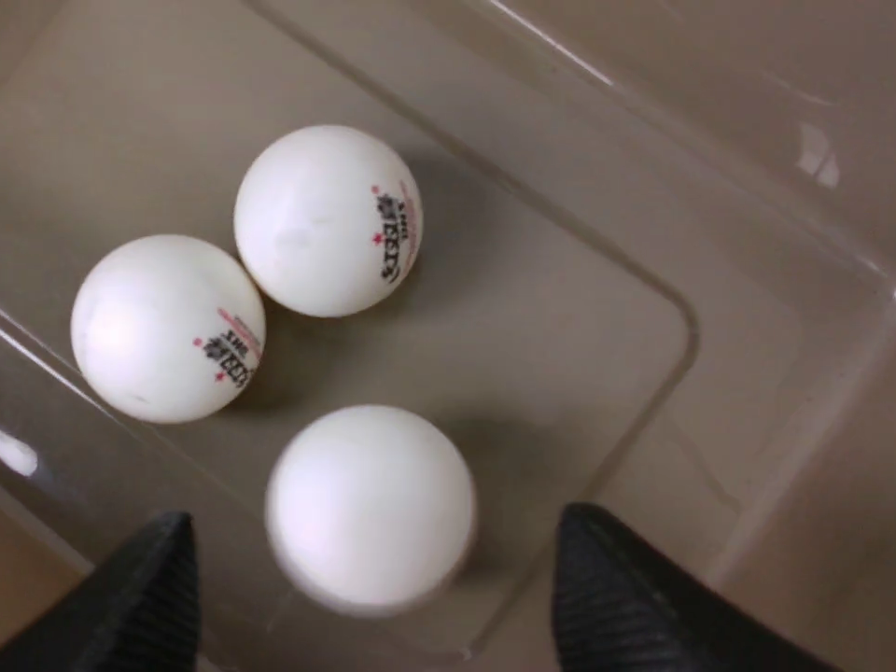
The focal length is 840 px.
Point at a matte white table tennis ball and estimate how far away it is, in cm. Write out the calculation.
Position in the image: (329, 202)
Edge pixels: (328, 126), (328, 316)
Size in pixels = 316 − 126 = 190 px
True size ≈ 3.9 cm
Distance = focal length × true size ÷ size in pixels = 840 × 3.9 ÷ 190 = 17.2 cm
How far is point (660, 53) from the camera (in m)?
0.190
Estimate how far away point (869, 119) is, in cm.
17.0
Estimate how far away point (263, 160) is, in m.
0.171
